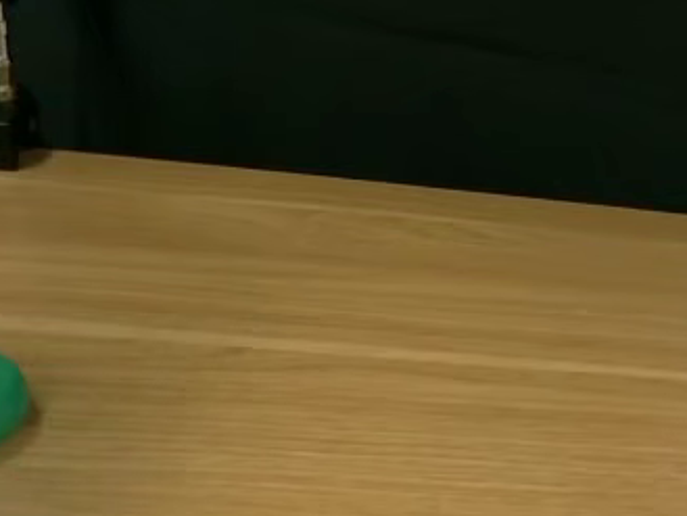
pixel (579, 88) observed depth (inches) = 26.8
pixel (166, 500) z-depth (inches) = 12.6
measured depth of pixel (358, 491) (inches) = 13.2
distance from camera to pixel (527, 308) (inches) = 19.1
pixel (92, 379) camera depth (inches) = 15.1
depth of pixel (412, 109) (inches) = 27.5
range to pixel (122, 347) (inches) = 16.0
